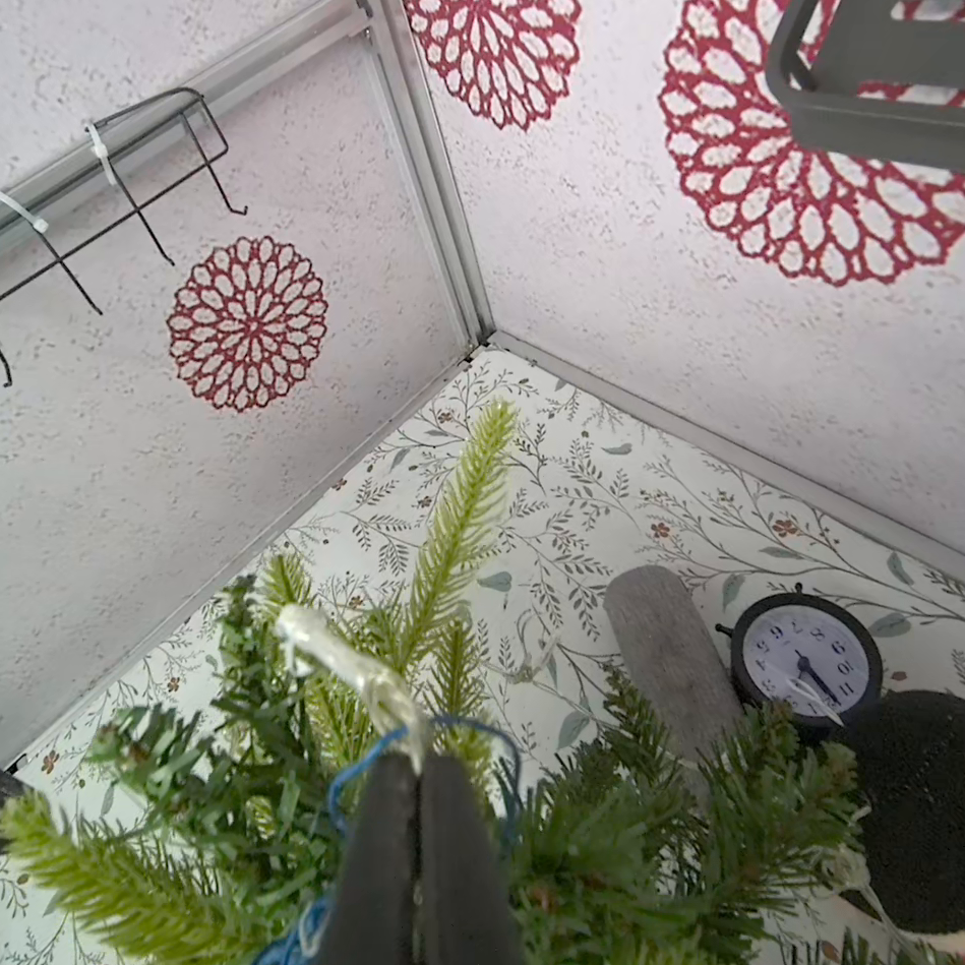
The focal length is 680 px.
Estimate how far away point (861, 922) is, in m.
0.377
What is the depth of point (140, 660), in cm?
66.7
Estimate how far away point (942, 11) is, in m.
0.282
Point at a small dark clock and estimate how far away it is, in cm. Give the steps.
Pixel: (802, 645)
Endpoints: (741, 698), (859, 623)
Size in pixels = √((859 - 741)² + (698 - 623)²) = 140 px
Physical size ≈ 9.1 cm
Depth = focal length × physical size / size in pixels = 680 × 9.1 / 140 = 44.2 cm
